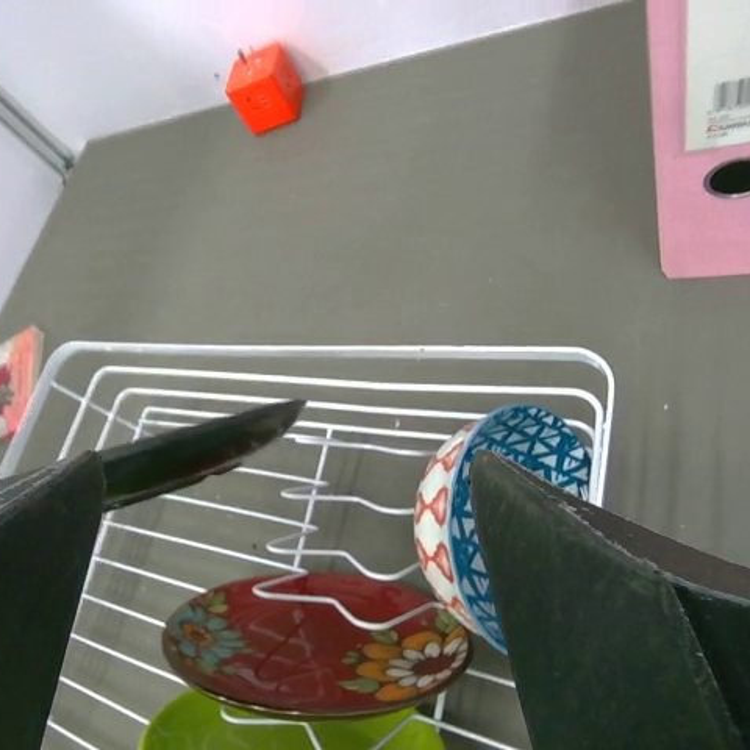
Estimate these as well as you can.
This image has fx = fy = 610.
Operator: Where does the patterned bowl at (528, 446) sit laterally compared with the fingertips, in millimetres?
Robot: right by 119
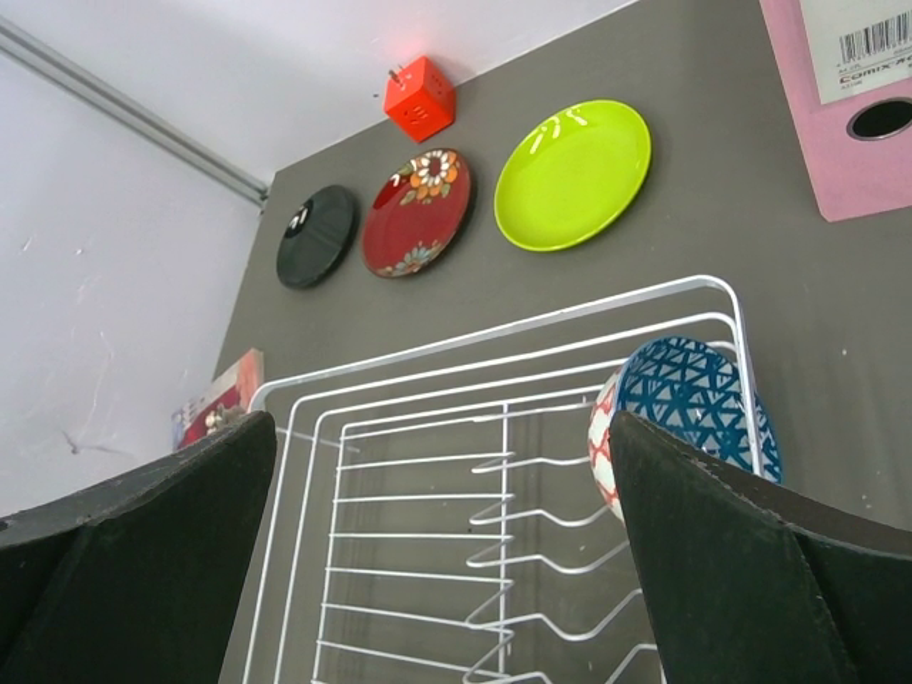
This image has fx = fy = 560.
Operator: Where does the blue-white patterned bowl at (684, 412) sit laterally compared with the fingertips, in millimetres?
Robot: right by 133
